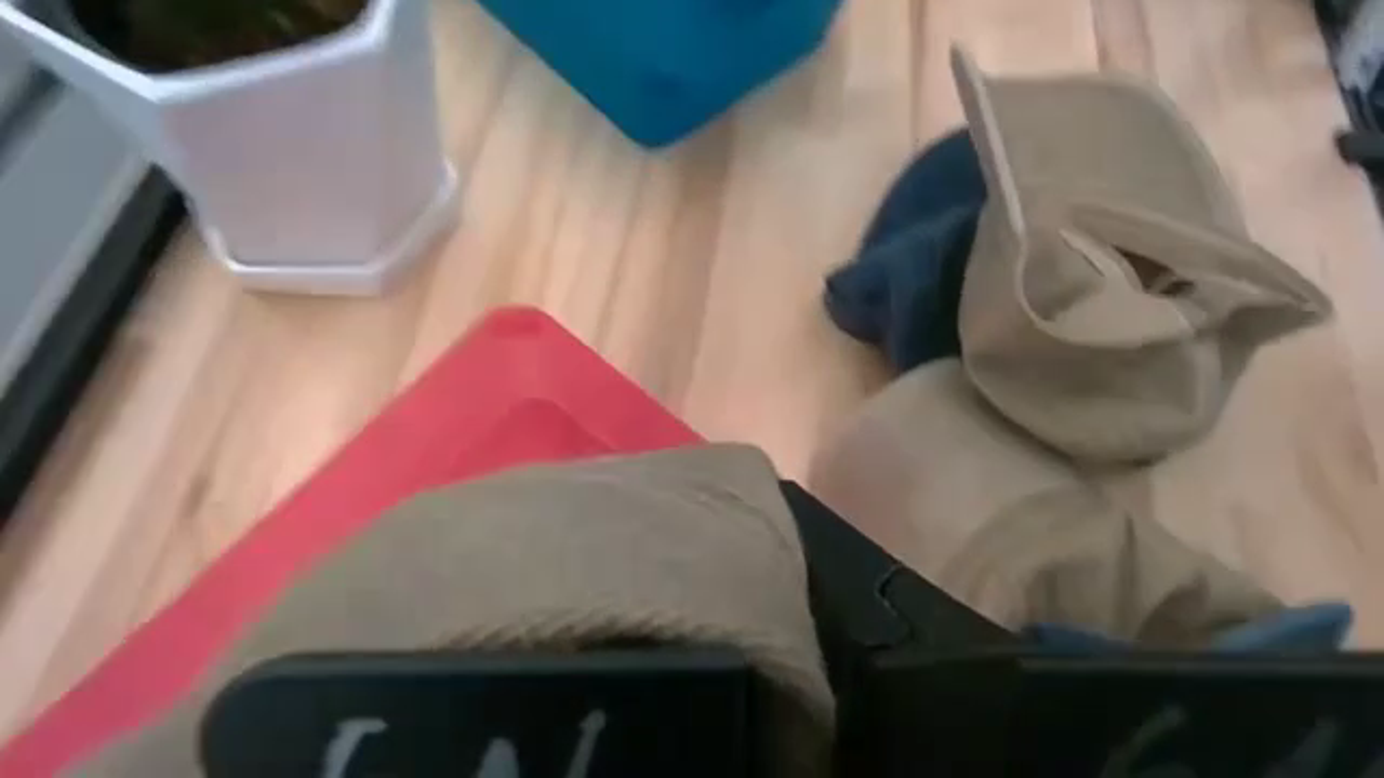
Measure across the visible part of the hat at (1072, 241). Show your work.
Actual size ≈ 18.3 cm
Edge pixels: (963, 104), (1214, 421)
Size in the image = √((1214 - 963)² + (421 - 104)²) = 404 px
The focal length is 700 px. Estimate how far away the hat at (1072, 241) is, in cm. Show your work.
Depth = focal length · actual size / size in the image = 700 · 18.3 / 404 = 31.7 cm
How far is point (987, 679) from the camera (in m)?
0.041
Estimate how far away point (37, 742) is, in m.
0.218
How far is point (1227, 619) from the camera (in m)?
0.286
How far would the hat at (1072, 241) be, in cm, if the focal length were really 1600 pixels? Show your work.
Depth = focal length · actual size / size in the image = 1600 · 18.3 / 404 = 72.5 cm
